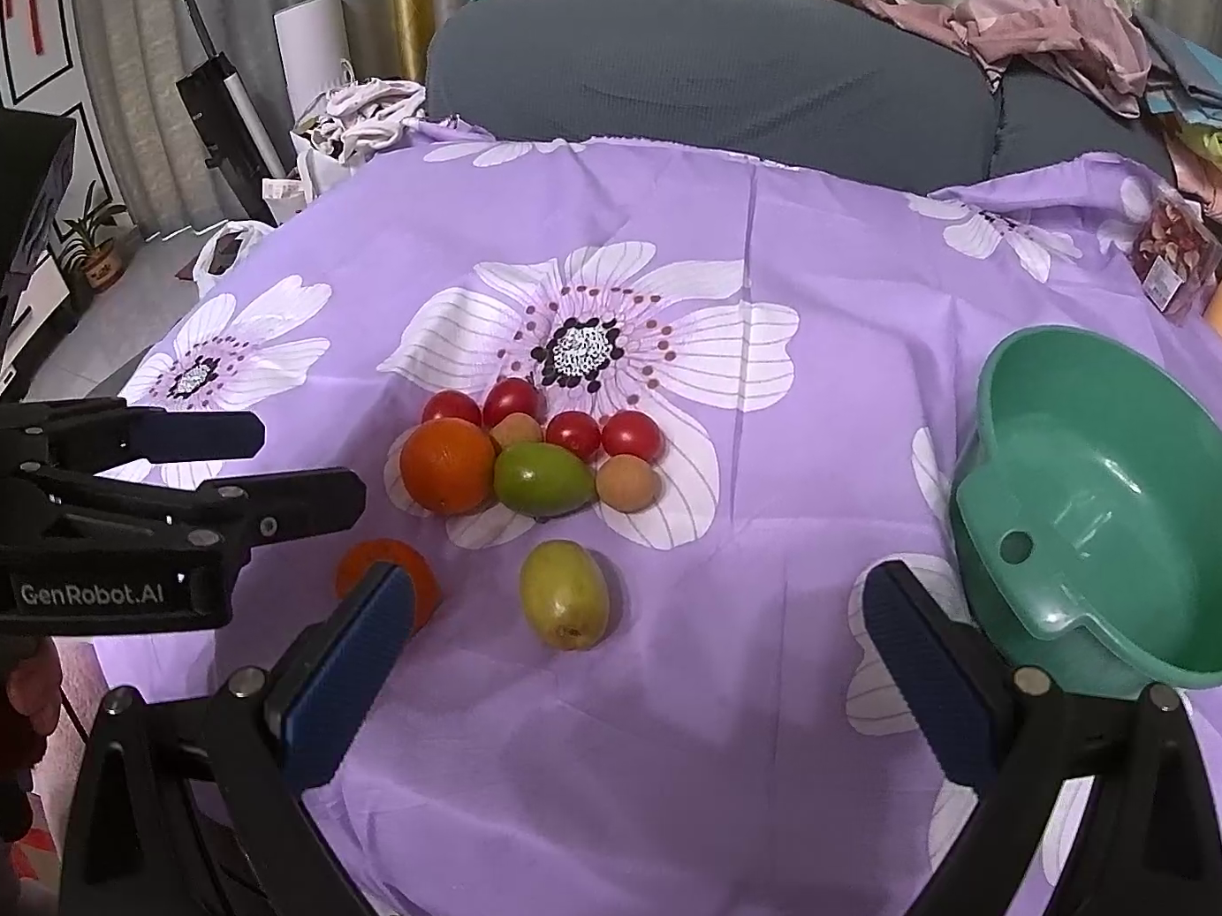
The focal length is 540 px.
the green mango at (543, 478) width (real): 4.5 centimeters.
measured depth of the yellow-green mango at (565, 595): 18.8 centimeters.
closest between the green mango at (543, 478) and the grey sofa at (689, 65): The green mango.
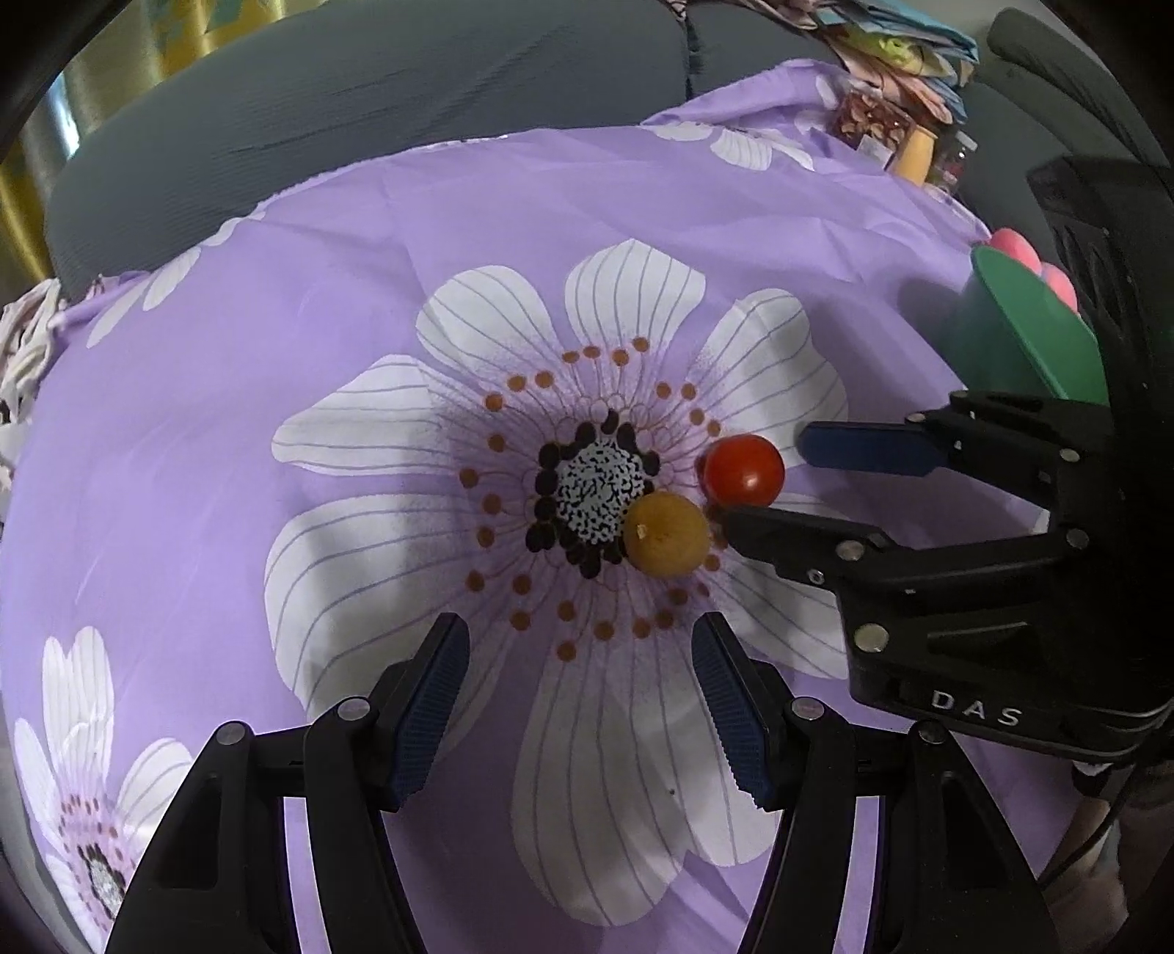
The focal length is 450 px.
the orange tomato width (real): 2.7 centimeters.
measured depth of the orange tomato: 13.1 centimeters.
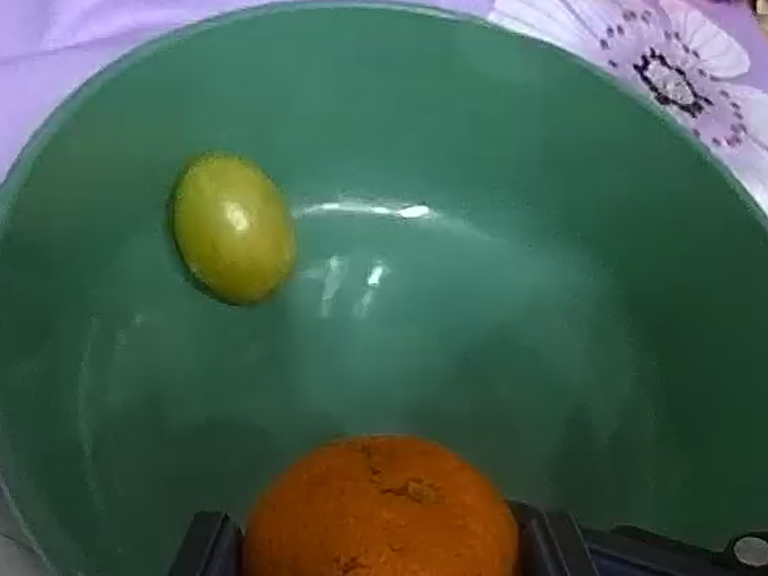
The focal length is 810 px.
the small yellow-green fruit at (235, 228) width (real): 3.4 centimeters.
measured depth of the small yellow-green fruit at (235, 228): 22.4 centimeters.
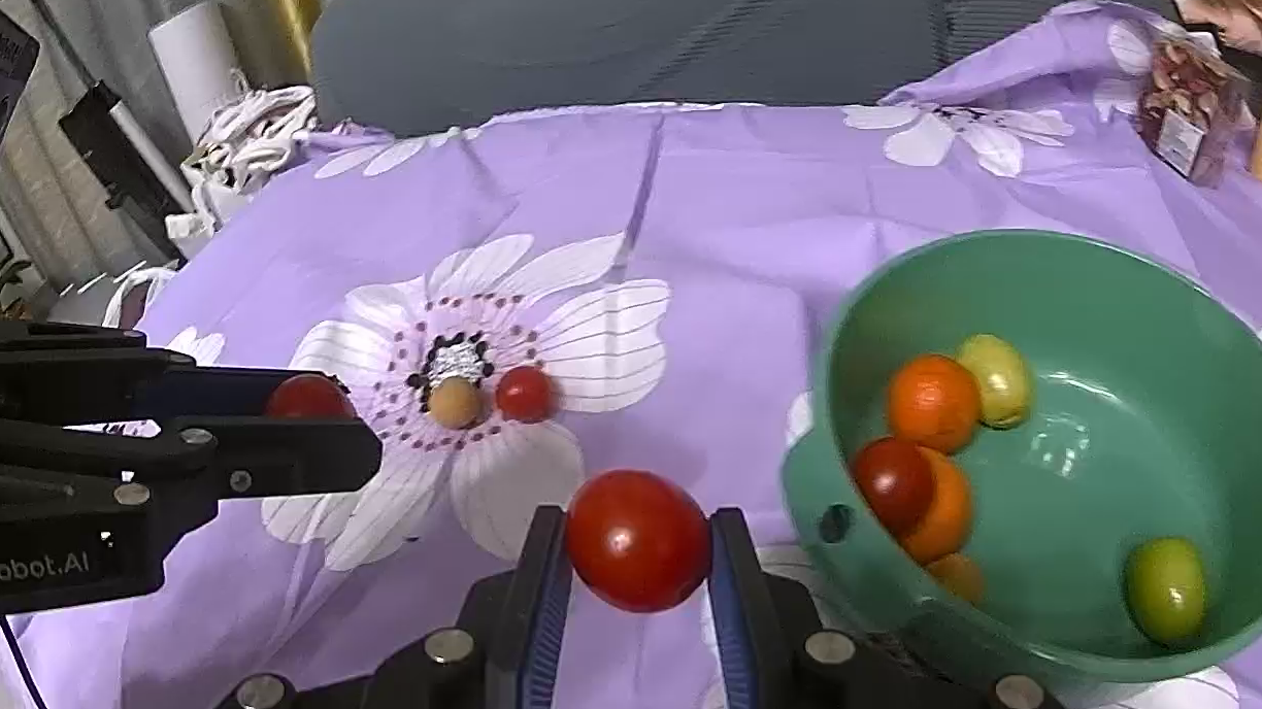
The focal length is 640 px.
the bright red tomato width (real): 2.6 centimeters.
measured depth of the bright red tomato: 10.5 centimeters.
